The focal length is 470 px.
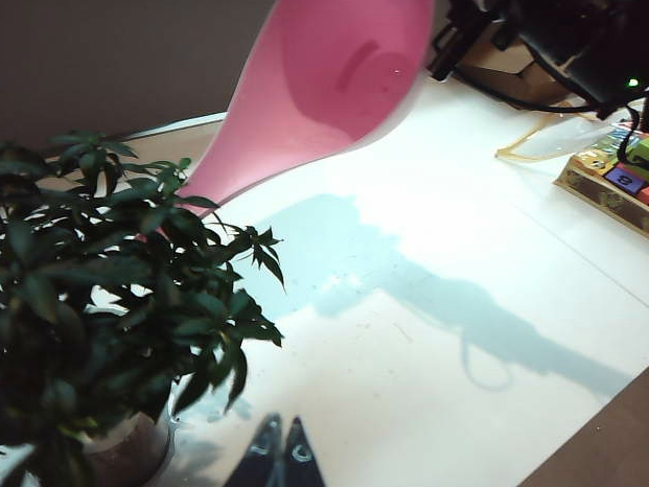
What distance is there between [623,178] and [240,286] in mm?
654

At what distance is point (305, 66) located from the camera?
37.5cm

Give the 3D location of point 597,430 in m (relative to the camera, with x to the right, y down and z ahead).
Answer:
(0.297, 0.203, 0.514)

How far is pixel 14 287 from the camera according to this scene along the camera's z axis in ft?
0.598

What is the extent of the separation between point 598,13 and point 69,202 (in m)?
0.339

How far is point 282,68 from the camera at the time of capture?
14.71 inches

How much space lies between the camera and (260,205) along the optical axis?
707 millimetres

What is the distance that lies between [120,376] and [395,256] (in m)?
0.504

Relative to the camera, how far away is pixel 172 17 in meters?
0.670

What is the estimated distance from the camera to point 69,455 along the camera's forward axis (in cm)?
16.9

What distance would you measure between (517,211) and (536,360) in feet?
0.939

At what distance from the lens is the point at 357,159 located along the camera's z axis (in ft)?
2.699

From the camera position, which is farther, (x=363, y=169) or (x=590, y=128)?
(x=590, y=128)

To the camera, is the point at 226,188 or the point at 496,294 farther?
the point at 496,294

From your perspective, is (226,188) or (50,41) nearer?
(226,188)

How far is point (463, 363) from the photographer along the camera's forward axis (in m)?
0.553

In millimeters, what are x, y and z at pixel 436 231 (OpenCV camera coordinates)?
(168, -18, 711)

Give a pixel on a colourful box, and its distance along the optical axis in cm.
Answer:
(616, 180), 78.4 cm
